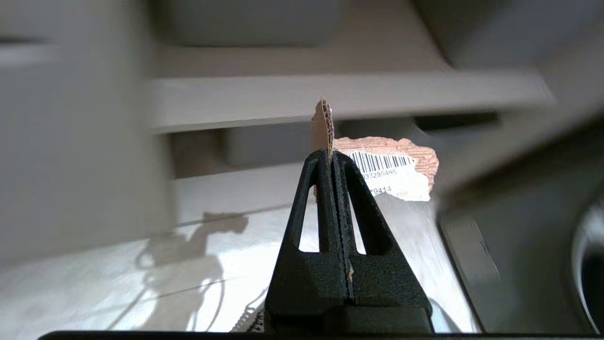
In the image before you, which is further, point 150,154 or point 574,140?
point 574,140

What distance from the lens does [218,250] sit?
75.9cm

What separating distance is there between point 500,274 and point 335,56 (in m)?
0.697

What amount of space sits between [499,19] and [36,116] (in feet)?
2.002

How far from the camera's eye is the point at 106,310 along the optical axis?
2.114ft

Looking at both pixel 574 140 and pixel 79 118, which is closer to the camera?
pixel 79 118

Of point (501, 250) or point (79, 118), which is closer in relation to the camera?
point (79, 118)

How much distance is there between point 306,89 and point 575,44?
55.0 centimetres

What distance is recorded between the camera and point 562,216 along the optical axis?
64.5cm

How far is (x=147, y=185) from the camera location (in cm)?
44.7

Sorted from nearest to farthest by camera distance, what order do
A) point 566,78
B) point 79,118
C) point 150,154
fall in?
point 79,118 < point 150,154 < point 566,78

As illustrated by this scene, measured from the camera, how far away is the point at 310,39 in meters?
0.463

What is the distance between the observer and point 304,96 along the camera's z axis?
1.494 feet

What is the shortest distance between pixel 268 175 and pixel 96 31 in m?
0.647

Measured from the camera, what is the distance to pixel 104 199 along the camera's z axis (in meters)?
0.446

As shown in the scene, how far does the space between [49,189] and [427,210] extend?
0.959 m

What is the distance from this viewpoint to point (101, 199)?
44.4 cm

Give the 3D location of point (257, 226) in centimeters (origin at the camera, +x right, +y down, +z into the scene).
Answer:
(-11.7, 14.1, 81.4)

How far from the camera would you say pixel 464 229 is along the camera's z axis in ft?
2.906

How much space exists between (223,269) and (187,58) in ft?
1.675

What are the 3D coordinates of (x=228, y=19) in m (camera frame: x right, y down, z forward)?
(-0.092, -0.196, 0.388)

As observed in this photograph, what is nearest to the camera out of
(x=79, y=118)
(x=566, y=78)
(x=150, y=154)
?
(x=79, y=118)

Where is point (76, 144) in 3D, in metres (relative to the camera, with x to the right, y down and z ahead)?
(-0.234, -0.030, 0.316)
